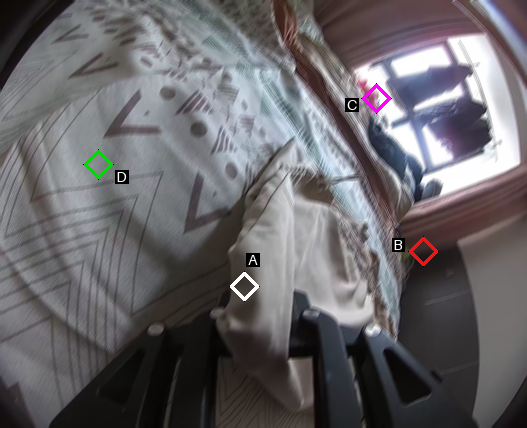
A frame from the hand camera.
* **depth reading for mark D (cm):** 8.1
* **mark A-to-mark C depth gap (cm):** 122.5
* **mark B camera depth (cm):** 157.0
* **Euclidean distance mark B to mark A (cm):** 224.6
